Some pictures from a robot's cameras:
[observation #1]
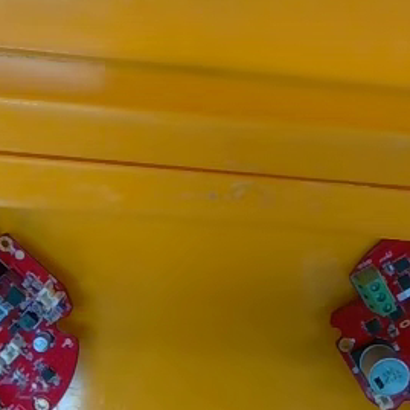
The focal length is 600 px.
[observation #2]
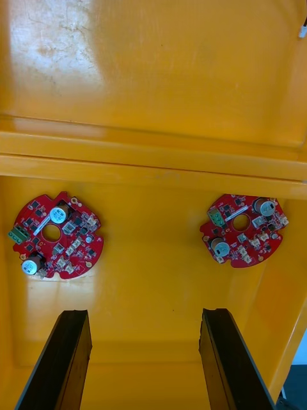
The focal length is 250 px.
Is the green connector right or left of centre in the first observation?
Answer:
right
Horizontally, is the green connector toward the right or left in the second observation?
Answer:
left
